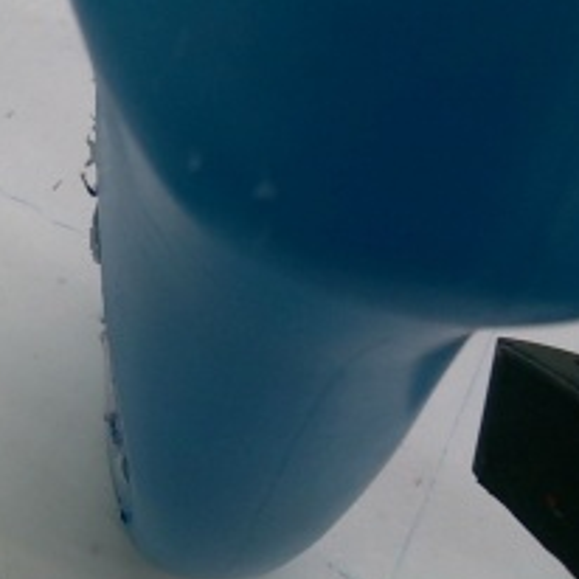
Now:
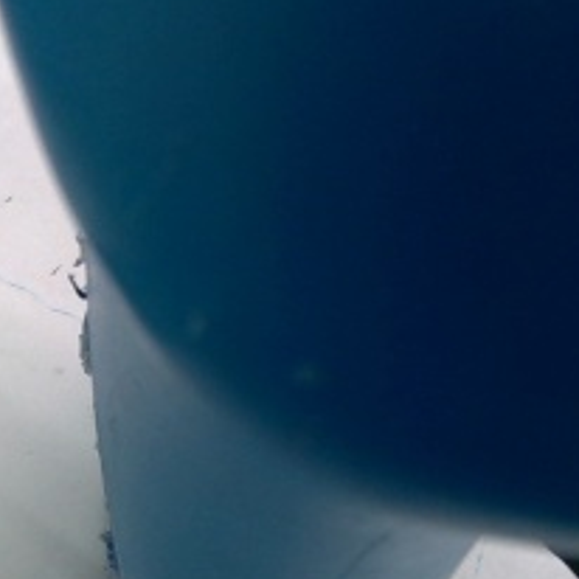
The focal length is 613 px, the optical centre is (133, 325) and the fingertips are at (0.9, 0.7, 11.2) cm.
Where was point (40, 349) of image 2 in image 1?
[44, 261]
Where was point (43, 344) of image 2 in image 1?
[46, 256]
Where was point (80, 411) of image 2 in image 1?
[82, 316]
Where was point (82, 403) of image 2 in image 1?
[84, 310]
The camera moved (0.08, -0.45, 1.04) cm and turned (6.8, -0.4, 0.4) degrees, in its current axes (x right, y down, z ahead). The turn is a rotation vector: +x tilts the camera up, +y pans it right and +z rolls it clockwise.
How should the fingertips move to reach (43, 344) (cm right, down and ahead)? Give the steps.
Same point in image 1: (46, 256)
Lens distortion: small
Corrected for the turn = (46, 256) rotated by (-6.8, 0.4, -0.4) degrees = (51, 330)
Shift in y = 330 - 344 = -14 px
Pixels from centre = 330 - 325 = 5 px
Depth = (focal length * move down - pixels from centre * move ahead) / shift = (613 * (-0.45) - 5 * 1.04) / (-14) = (-275.85 - 5.2) / (-14) = -281.05 / (-14) = 20.1 cm
Right of the camera = (x - centre x) * depth / focal length = (43 - 133) * 20.1 / 613 = -3.0 cm
Down from the camera = (y - centre y) * depth / focal length = (344 - 325) * 20.1 / 613 = 0.6 cm
From the fingertips = (right, down, depth) - fingertips = (-3.0, 0.6, 20.1) - (0.9, 0.7, 11.2) = (-3.9, -0.1, 8.9) cm
Would closing now pinch that exact spot? no
